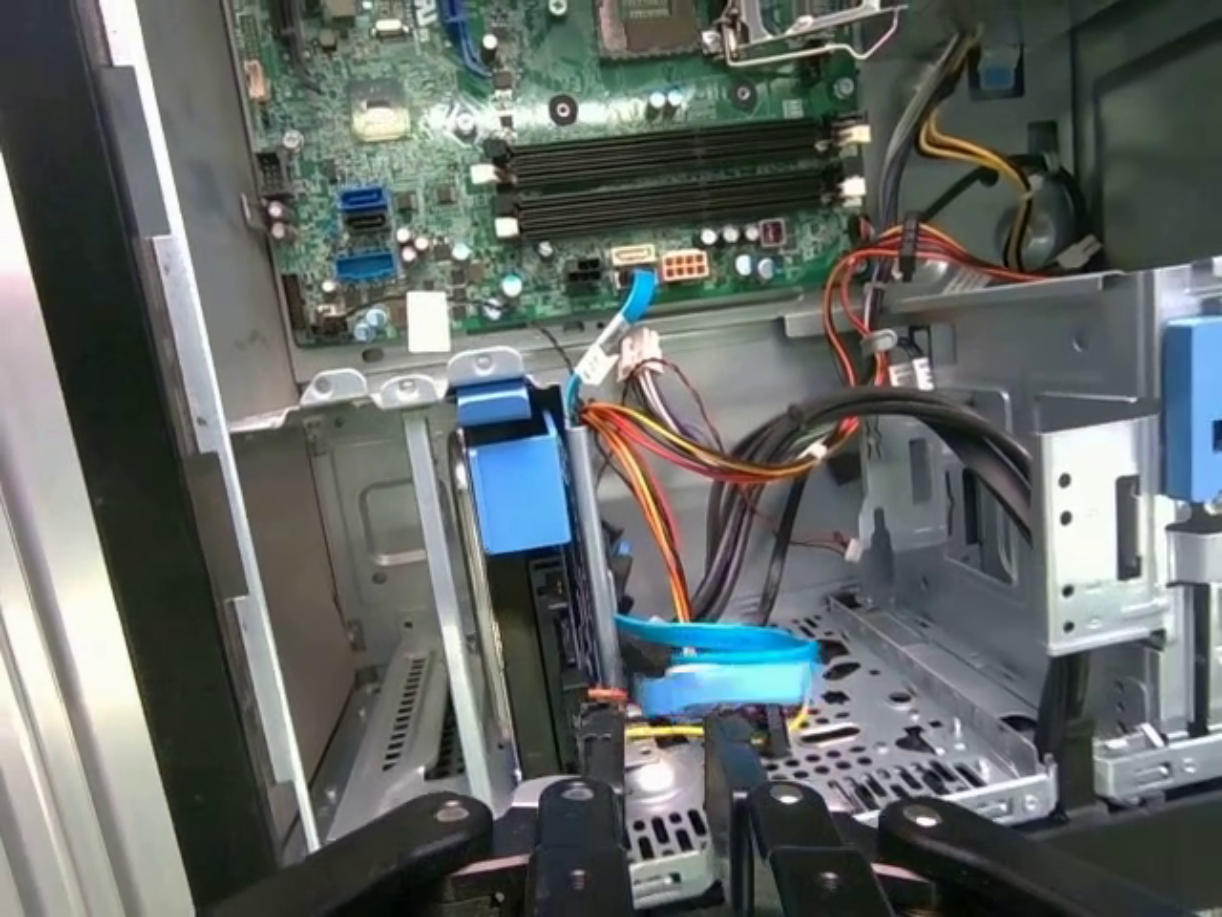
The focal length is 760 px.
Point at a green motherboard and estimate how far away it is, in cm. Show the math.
Position in the image: (493, 157)
Opposite edges: (256, 172), (854, 172)
Span in pixels = 854 − 256 = 598 px
Actual span ≈ 24.0 cm
Depth = focal length × actual span ÷ span in pixels = 760 × 24.0 ÷ 598 = 30.5 cm
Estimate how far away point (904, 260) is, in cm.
29.7
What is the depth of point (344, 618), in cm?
33.7
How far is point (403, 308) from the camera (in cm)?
30.9
